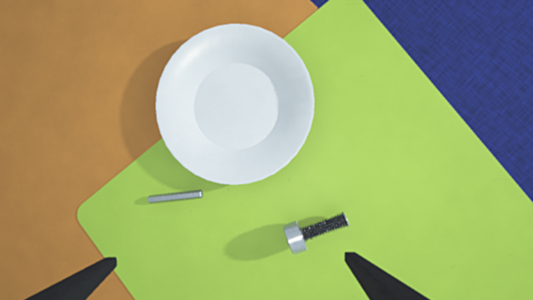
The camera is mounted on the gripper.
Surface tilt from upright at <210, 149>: 63 deg
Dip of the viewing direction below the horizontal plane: 85 deg
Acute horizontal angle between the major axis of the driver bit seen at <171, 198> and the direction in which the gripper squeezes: 6 deg
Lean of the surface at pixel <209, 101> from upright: 90 deg
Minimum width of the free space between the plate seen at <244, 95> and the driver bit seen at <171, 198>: 2.0 cm
